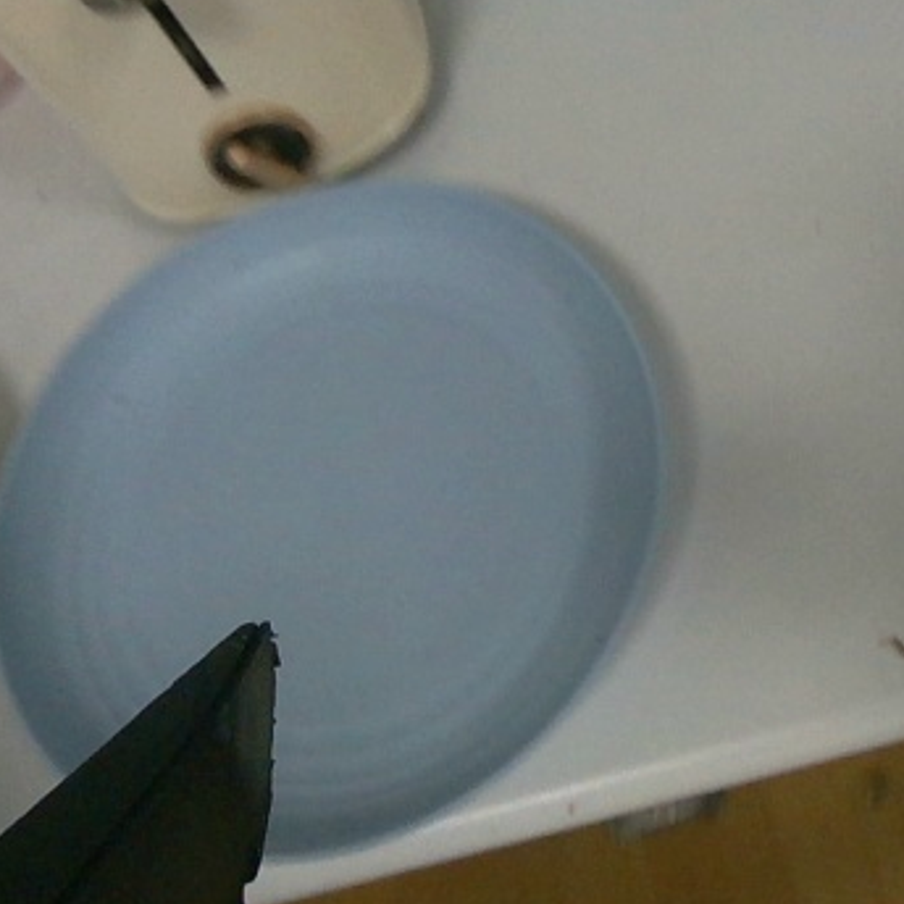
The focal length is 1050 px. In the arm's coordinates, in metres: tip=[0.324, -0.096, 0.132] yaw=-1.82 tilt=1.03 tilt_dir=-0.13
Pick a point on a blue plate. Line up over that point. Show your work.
Blue plate: pixel (337, 490)
Spot straight below the gripper: (748, 842)
Error right in the picture ≈ -0.126 m
Error up in the picture ≈ 0.107 m
Picture right, in the arm's axes = (cos(yaw), sin(yaw)) = (cos(-1.82), sin(-1.82)) = (-0.247, -0.969)
Picture up, in the arm's axes = (-sin(yaw), cos(yaw)) = (0.969, -0.247)
Move = error right × picture right + error up × picture up = -0.126 × (-0.247, -0.969) + 0.107 × (0.969, -0.247) = (0.135, 0.096) m
Target = tip + move = (0.324, -0.096) + (0.135, 0.096) = (0.459, 0.000) m
Length of the move = √(0.135² + 0.096²) = 0.166 m
Lined up before the move (within 0.02 m)? 0.166 ≥ 0.02, so no
